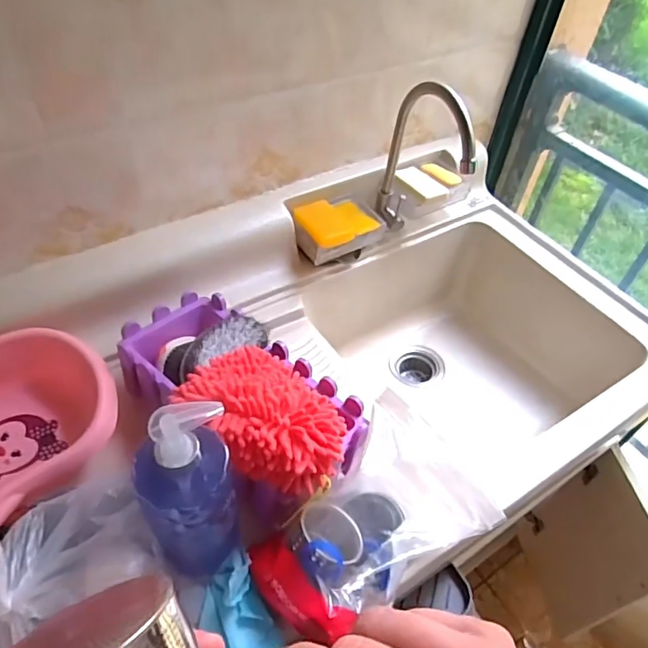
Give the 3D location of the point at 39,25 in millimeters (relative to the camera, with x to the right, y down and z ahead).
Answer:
(-307, -322, 564)

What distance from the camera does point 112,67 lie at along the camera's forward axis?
2.083ft

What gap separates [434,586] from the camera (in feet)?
2.09

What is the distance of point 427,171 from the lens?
998 mm

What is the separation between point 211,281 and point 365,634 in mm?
719

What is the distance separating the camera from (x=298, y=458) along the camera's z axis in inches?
20.15

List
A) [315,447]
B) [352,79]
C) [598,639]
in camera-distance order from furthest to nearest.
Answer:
[598,639]
[352,79]
[315,447]

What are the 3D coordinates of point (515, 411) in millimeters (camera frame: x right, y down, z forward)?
(393, 180, 1070)

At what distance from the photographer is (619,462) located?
1006mm

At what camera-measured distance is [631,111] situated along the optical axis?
1027 millimetres

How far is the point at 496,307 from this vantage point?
110.2 cm

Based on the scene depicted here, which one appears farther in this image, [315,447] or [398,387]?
[398,387]

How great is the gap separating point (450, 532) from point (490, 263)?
25.58 inches

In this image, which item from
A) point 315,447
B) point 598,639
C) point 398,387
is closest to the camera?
point 315,447

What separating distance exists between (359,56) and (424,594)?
0.80 m

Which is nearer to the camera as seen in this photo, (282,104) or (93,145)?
(93,145)

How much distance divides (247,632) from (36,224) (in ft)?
1.91

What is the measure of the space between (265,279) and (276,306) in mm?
51

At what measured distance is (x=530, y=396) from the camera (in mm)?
1068

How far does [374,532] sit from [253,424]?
17.2cm

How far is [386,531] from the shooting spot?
54.3cm

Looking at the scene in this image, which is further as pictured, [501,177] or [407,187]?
[501,177]

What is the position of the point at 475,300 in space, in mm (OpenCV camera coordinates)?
(328, -51, 1132)
